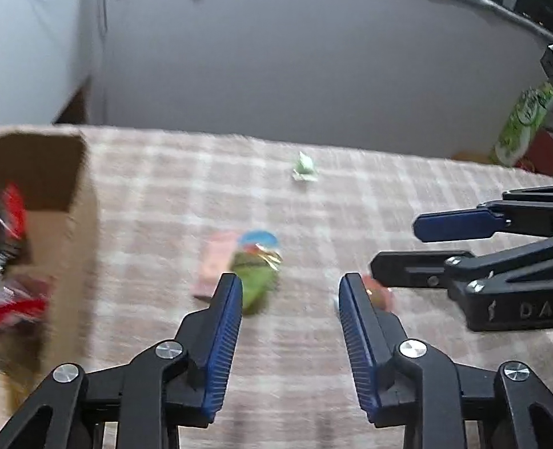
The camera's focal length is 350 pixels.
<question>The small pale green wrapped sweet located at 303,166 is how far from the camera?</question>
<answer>30.9cm</answer>
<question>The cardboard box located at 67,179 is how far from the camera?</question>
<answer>21.3cm</answer>
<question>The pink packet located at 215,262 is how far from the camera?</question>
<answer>22.4cm</answer>
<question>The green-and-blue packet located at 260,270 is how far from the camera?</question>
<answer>20.9cm</answer>
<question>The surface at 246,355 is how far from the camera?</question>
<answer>19.0cm</answer>
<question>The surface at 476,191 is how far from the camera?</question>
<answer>34.6cm</answer>
